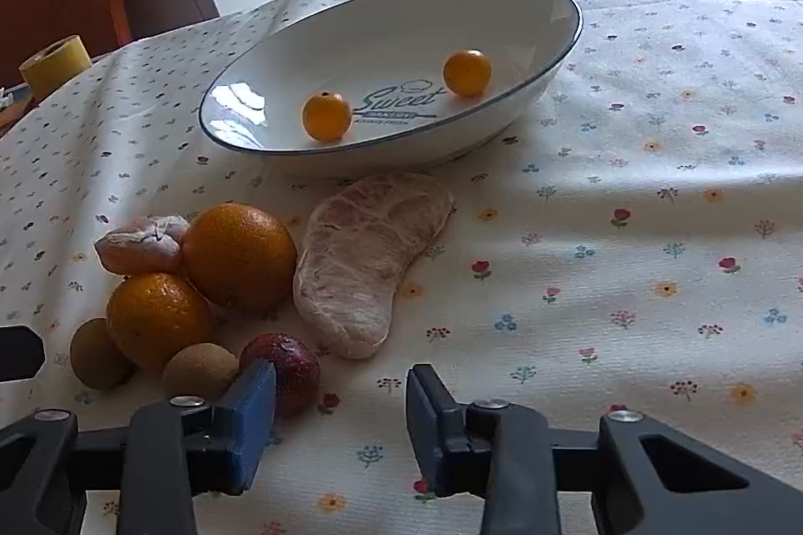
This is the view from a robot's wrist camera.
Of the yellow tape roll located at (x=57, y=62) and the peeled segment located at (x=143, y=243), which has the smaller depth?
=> peeled segment
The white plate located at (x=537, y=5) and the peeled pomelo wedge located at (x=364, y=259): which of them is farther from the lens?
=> white plate
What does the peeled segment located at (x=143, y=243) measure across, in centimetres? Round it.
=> 2
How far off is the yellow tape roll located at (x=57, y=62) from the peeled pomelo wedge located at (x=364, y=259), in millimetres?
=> 535
